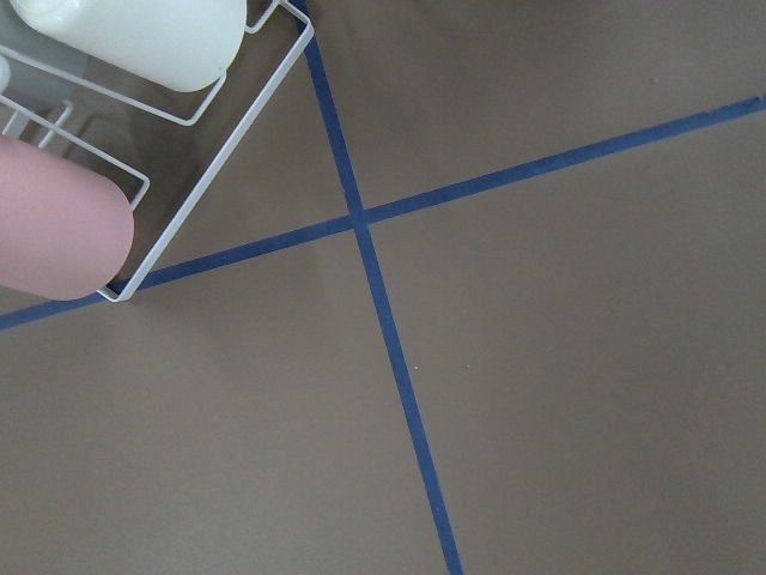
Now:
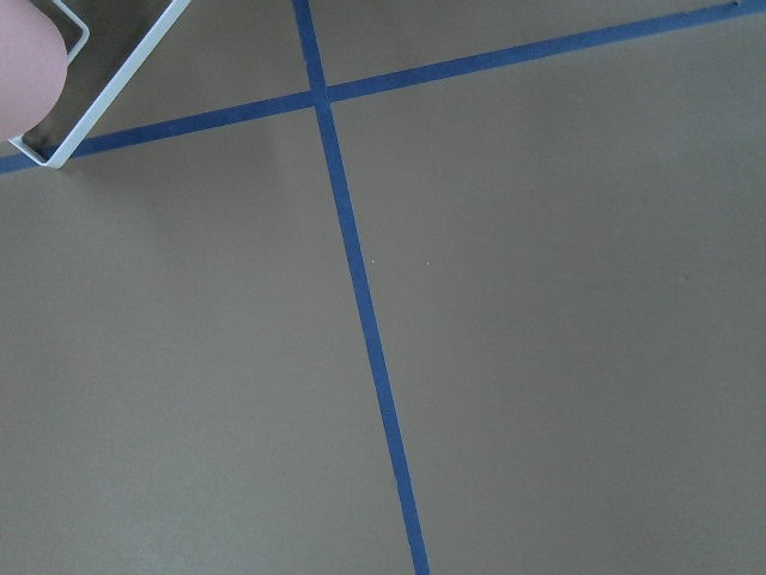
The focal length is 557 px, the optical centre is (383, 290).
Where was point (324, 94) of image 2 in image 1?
[362, 216]
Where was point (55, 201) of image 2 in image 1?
[126, 329]
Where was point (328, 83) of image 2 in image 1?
[365, 207]
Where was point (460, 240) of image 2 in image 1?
[498, 343]
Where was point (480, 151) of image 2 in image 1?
[512, 259]
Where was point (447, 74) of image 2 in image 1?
[475, 190]
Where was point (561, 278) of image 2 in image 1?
[602, 375]
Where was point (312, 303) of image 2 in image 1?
[362, 410]
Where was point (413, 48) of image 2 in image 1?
[442, 168]
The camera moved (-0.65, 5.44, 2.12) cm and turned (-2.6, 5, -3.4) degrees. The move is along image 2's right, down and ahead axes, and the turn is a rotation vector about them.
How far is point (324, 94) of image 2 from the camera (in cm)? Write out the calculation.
Same point in image 1: (362, 216)
Lens distortion: small
Without the rotation = (362, 216) rotated by (2.6, -5, 3.4) degrees = (318, 187)
Shift in y = 187 - 94 = 93 px
Pixels from centre = 187 - 290 = -103 px
Depth = (focal length * move down - pixels from centre * move ahead) / shift = (557 * 5.44 - (-103) * 2.12) / 93 = (3030.08 - (-218.36)) / 93 = 3248.44 / 93 = 34.9 cm
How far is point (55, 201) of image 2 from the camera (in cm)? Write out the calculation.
Same point in image 1: (126, 329)
Lens distortion: small
Without the rotation = (126, 329) rotated by (2.6, -5, 3.4) degrees = (64, 287)
Shift in y = 287 - 201 = 86 px
Pixels from centre = 287 - 290 = -3 px
Depth = (focal length * move down - pixels from centre * move ahead) / shift = (557 * 5.44 - (-3) * 2.12) / 86 = (3030.08 - (-6.36)) / 86 = 3036.44 / 86 = 35.3 cm
